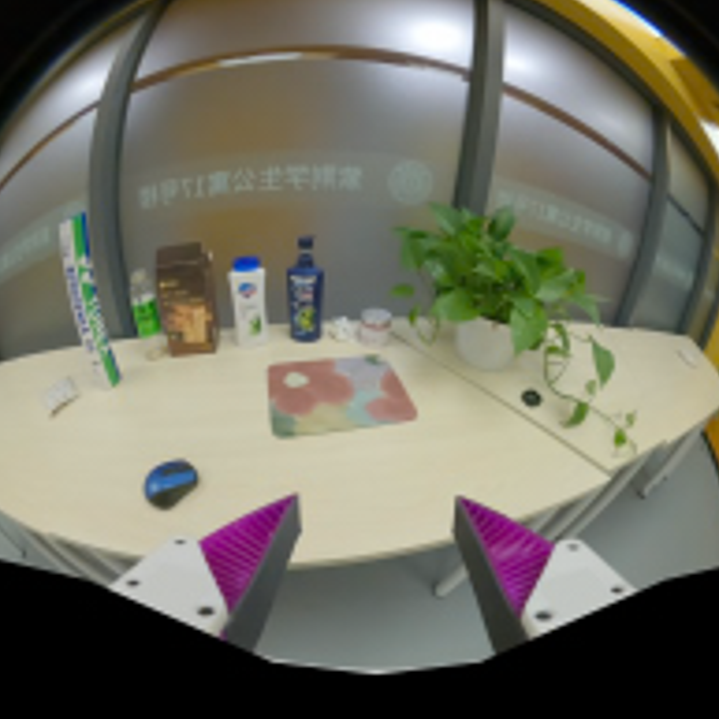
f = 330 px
Input: Give a pixel on the reddish mouse mat, and its distance along the optical axis in centimeters.
Output: (340, 396), 60.1 cm
Input: Locate a dark bottle and estimate the distance from the camera (centimeters).
Output: (307, 292), 68.3 cm
Input: how much behind the spot at (482, 460) is the spot at (370, 374)
Output: 17.1 cm
Input: Which is nearer to us in this shot, the spot at (251, 441) or the spot at (463, 575)?
Output: the spot at (251, 441)
Input: Give a pixel on a brown packet, and its distance along the optical axis in centimeters.
Output: (184, 299), 60.8 cm
Input: For the spot at (452, 549) and the white bottle, whose distance to the camera is larger?
Output: the spot at (452, 549)
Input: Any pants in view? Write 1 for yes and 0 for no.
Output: 0
